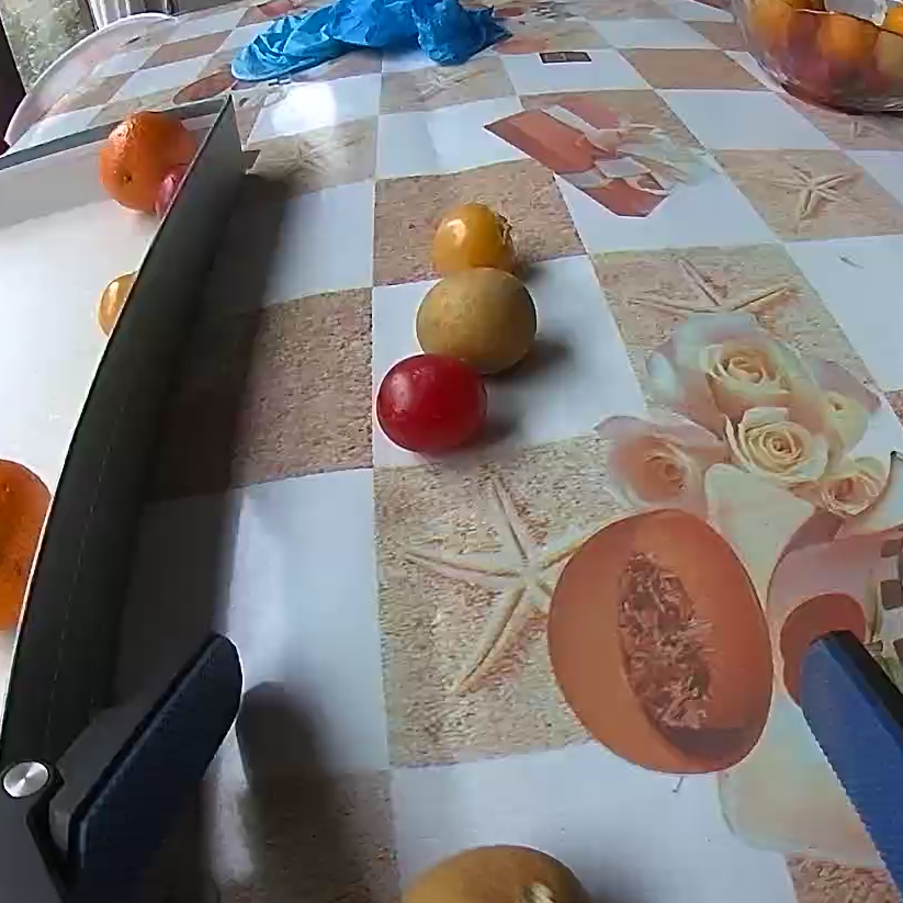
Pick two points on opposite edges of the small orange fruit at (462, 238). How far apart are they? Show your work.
Physical size ≈ 2.1 cm
Opposite edges: (433, 240), (513, 236)
Apparent size = √((513 − 433)² + (240 − 236)²) = 80 px
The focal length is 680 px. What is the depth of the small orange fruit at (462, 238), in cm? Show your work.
Depth = focal length × physical size / apparent size = 680 × 2.1 / 80 = 17.9 cm
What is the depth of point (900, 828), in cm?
6.6
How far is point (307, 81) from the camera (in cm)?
31.2
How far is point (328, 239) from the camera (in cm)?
20.5
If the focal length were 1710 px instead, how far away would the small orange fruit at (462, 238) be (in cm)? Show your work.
Depth = focal length × physical size / apparent size = 1710 × 2.1 / 80 = 44.9 cm
